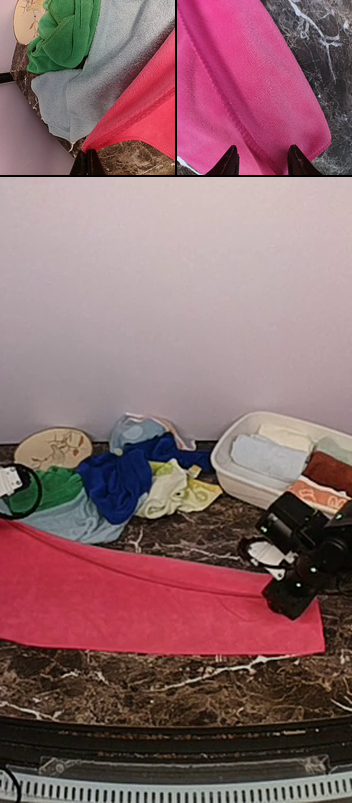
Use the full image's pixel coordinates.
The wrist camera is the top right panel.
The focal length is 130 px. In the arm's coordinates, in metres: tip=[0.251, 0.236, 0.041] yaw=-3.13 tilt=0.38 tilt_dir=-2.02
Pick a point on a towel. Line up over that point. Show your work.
Towel: pixel (241, 84)
Spot straight below the gripper: (260, 143)
Gap right in the picture ≈ -0.014 m
Gap up in the picture ≈ 0.054 m
Picture right, in the arm's axes = (cos(yaw), sin(yaw)) = (cos(-3.13), sin(-3.13)) = (-1.000, -0.012)
Picture up, in the arm's axes = (-sin(yaw), cos(yaw)) = (0.012, -1.000)
Move = gap right × picture right + gap up × picture up = -0.014 × (-1.000, -0.012) + 0.054 × (0.012, -1.000) = (0.015, -0.054) m
New position = tip + move = (0.251, 0.236) + (0.015, -0.054) = (0.266, 0.182) m
Length of the move = √(0.015² + (-0.054)²) = 0.056 m
Lined up before the move (within 0.02 m)? 0.056 ≥ 0.02, so no
